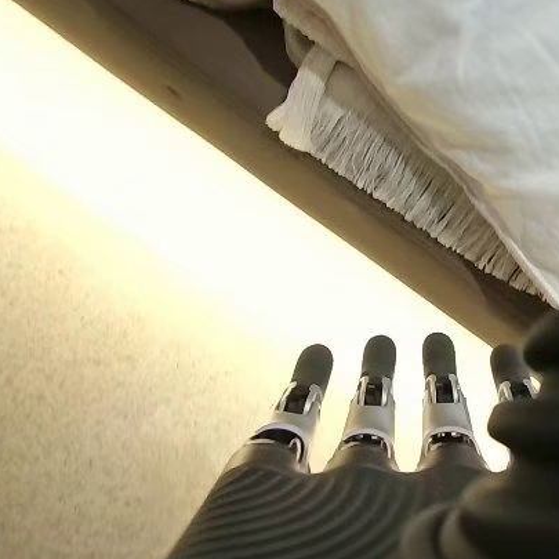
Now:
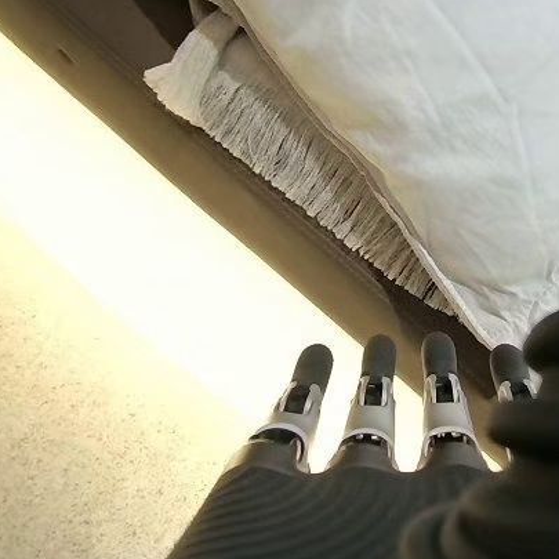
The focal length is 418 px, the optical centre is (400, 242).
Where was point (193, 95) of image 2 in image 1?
[304, 126]
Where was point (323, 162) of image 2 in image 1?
[420, 173]
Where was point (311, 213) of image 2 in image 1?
[408, 217]
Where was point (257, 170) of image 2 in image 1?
[360, 185]
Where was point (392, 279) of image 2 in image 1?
[481, 268]
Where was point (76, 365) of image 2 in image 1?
[206, 350]
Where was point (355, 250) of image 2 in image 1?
[448, 246]
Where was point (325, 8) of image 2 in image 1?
[437, 53]
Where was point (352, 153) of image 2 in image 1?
[453, 170]
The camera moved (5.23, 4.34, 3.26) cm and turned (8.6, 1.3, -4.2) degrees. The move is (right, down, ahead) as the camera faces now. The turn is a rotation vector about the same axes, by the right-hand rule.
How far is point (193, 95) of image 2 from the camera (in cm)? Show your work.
In image 1: (304, 126)
Lens distortion: small
Without the rotation = (304, 126) rotated by (-8.6, -1.3, 4.2) degrees = (303, 184)
Shift in x = 303 − 193 = 110 px
Pixels from centre = 303 − 400 = -97 px
Depth = (focal length × move right − pixels from centre × move ahead) / shift = (418 × 5.23 − (-97) × 3.26) / 110 = (2186.14 − (-316.22)) / 110 = 2502.36 / 110 = 22.7 cm
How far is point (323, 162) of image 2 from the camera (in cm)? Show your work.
In image 1: (420, 173)
Lens distortion: small
Without the rotation = (420, 173) rotated by (-8.6, -1.3, 4.2) degrees = (413, 238)
Shift in x = 413 − 323 = 90 px
Pixels from centre = 413 − 400 = 13 px
Depth = (focal length × move right − pixels from centre × move ahead) / shift = (418 × 5.23 − 13 × 3.26) / 90 = (2186.14 − 42.38) / 90 = 2143.76 / 90 = 23.8 cm
